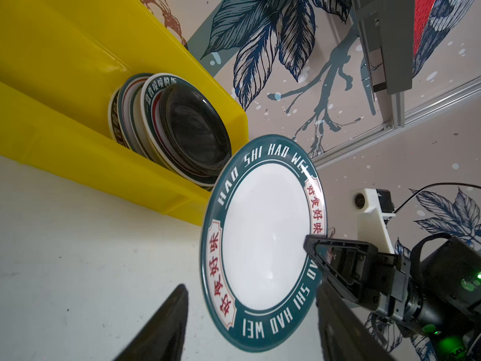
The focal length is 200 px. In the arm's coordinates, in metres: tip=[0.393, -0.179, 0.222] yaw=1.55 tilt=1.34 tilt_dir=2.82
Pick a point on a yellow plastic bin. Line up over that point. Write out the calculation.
Yellow plastic bin: pixel (51, 55)
Going straight down, the gripper lands at: (70, 333)
Offset right in the picture ≈ -0.158 m
Offset up in the picture ≈ 0.255 m
Picture right, in the arm's axes = (cos(yaw), sin(yaw)) = (cos(1.55), sin(1.55)) = (0.021, 1.000)
Picture up, in the arm's axes = (-sin(yaw), cos(yaw)) = (-1.000, 0.021)
Move = offset right * picture right + offset up * picture up = -0.158 * (0.021, 1.000) + 0.255 * (-1.000, 0.021) = (-0.258, -0.153) m
New position = tip + move = (0.393, -0.179) + (-0.258, -0.153) = (0.135, -0.332) m
Length of the move = sqrt((-0.258)^2 + (-0.153)^2) = 0.300 m
Lined up before the move (within 0.02 m)? 0.300 >= 0.02, so no
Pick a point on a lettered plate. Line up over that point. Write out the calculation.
Lettered plate: pixel (259, 273)
Going straight down, the gripper lands at: (70, 333)
Offset right in the picture ≈ 0.088 m
Offset up in the picture ≈ 0.042 m
Picture right, in the arm's axes = (cos(yaw), sin(yaw)) = (cos(1.55), sin(1.55)) = (0.021, 1.000)
Picture up, in the arm's axes = (-sin(yaw), cos(yaw)) = (-1.000, 0.021)
Move = offset right * picture right + offset up * picture up = 0.088 * (0.021, 1.000) + 0.042 * (-1.000, 0.021) = (-0.040, 0.089) m
New position = tip + move = (0.393, -0.179) + (-0.040, 0.089) = (0.353, -0.090) m
Length of the move = sqrt((-0.040)^2 + 0.089^2) = 0.098 m
Lined up before the move (within 0.02 m)? 0.098 >= 0.02, so no
